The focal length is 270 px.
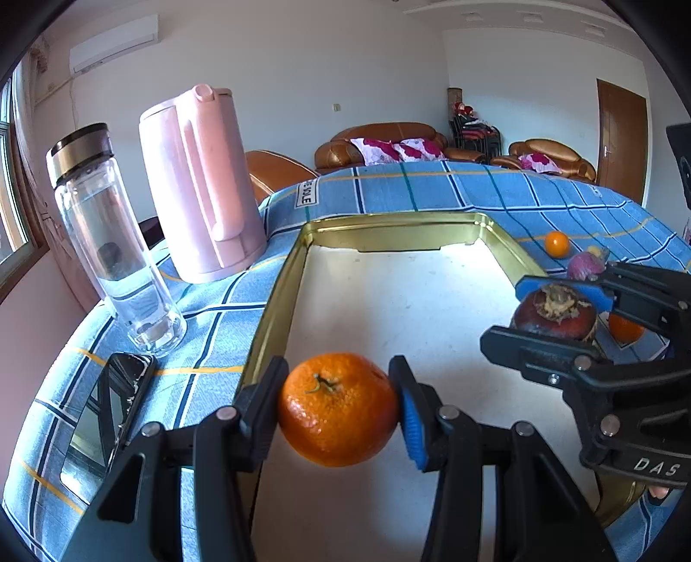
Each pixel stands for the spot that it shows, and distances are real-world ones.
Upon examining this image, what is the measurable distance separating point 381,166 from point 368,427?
0.405 metres

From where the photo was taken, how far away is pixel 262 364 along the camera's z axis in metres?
0.141

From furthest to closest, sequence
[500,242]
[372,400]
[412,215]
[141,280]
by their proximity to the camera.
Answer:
1. [412,215]
2. [500,242]
3. [141,280]
4. [372,400]

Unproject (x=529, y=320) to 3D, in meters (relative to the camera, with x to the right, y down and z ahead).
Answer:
(0.082, 0.011, 0.090)

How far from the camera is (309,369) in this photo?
93mm

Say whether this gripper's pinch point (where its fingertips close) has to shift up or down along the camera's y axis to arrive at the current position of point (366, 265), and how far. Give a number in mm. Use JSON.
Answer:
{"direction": "up", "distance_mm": 65}

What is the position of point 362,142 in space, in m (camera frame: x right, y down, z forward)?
(0.237, -1.467, 2.214)

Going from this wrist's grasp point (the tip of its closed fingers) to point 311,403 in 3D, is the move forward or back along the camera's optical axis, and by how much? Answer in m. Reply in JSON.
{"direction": "back", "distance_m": 0.048}

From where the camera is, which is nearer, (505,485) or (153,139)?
(505,485)

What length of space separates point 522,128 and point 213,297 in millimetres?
4468

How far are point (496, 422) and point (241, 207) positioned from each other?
26.5 cm

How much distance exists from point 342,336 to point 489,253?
177 millimetres

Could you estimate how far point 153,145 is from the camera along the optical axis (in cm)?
19.8

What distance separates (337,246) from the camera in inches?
10.98

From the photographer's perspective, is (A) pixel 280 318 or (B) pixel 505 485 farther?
(A) pixel 280 318

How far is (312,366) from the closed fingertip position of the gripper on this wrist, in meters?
0.038

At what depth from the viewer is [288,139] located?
2210mm

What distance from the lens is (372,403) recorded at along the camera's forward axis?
8.4 cm

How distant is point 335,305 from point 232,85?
2.491 metres

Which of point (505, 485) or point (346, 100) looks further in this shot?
point (346, 100)

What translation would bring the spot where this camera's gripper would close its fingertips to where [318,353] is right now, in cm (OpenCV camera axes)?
(-1.3, 0.5, 4.9)

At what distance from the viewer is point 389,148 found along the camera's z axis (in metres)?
2.204

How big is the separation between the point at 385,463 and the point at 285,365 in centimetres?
7.4

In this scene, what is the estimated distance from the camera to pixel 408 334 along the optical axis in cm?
18.6

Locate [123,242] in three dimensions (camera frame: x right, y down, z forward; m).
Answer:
(-0.174, -0.043, 0.158)

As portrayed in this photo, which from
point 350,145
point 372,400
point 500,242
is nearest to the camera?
point 372,400

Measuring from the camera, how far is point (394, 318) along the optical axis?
200 millimetres
